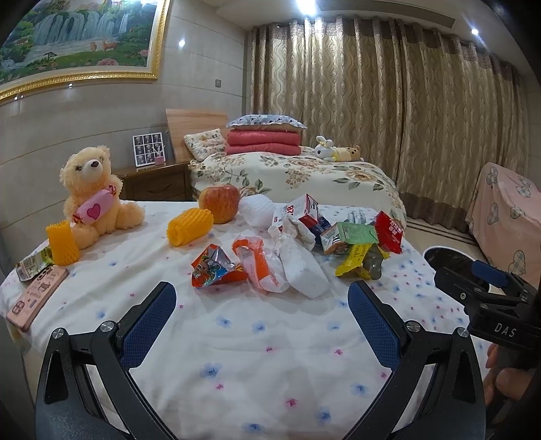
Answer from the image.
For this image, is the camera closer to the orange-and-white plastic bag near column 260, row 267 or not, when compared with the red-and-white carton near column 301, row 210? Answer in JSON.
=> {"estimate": true}
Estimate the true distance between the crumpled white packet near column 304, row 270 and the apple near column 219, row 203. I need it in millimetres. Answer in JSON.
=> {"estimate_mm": 246}
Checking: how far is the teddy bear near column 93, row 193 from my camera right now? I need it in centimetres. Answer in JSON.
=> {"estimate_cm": 32.3}
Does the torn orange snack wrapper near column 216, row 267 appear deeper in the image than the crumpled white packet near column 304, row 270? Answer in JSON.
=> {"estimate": true}
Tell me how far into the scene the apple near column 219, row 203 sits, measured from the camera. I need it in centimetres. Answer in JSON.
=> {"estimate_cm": 40.7}
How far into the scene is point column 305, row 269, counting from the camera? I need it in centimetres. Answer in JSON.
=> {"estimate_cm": 21.6}
